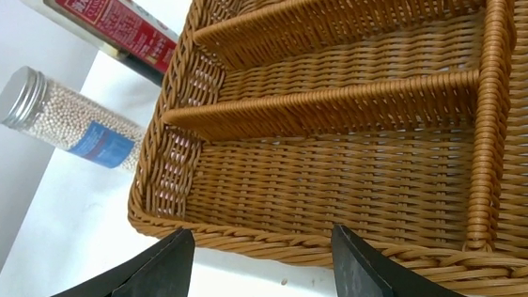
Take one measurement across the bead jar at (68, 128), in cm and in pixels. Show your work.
Actual span ≈ 5.6 cm
Endpoints: (60, 148), (83, 95)
Span in the image = √((83 - 60)² + (148 - 95)²) = 58 px
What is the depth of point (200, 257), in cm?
33.1
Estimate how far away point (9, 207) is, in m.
0.64
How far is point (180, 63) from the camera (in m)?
0.34
